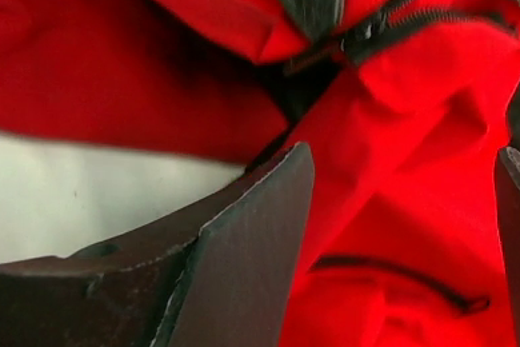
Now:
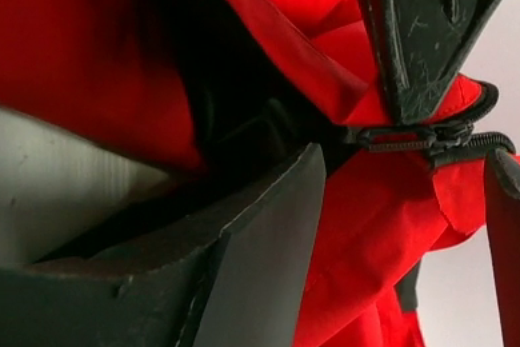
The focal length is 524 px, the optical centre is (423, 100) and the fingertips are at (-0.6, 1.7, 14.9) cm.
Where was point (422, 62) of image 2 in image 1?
out of view
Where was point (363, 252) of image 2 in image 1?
[333, 160]
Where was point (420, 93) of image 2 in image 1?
[312, 6]
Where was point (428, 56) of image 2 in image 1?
out of view
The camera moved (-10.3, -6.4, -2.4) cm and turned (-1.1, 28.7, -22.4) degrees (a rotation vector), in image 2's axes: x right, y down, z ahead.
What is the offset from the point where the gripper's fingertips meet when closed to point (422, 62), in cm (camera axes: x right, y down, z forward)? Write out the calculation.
In image 1: out of view, so can't triangulate
Depth ≈ 16.5 cm
Right of the camera = (x − centre x) × depth ÷ focal length = (422 − 423) × 16.5 ÷ 524 = 0.0 cm
Down from the camera = (y − centre y) × depth ÷ focal length = (62 − 100) × 16.5 ÷ 524 = -1.2 cm
Offset = (right, down, depth) − fingertips = (0.0, -1.2, 16.5) − (-0.6, 1.7, 14.9) = (0.6, -2.9, 1.6) cm
Between the fingers? no
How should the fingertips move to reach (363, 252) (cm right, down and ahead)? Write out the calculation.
In image 1: (333, 160)
Lens distortion: small
With the camera's turn undone = (333, 160) rotated by (1.1, -28.7, 22.4) degrees = (-5, 55)
Shift in x = -5 − 363 = -368 px
Pixels from centre = -5 − 423 = -428 px
Depth = (focal length × move right − pixels from centre × move ahead) ÷ shift = (524 × (-10.3) − (-428) × (-2.4)) ÷ (-368) = (-5397.2 − 1027.2) ÷ (-368) = -6424.4 ÷ (-368) = 17.5 cm
Right of the camera = (x − centre x) × depth ÷ focal length = (363 − 423) × 17.5 ÷ 524 = -2.0 cm
Down from the camera = (y − centre y) × depth ÷ focal length = (252 − 100) × 17.5 ÷ 524 = 5.1 cm
Offset = (right, down, depth) − fingertips = (-2.0, 5.1, 17.5) − (-0.6, 1.7, 14.9) = (-1.4, 3.4, 2.6) cm
Between the fingers? no
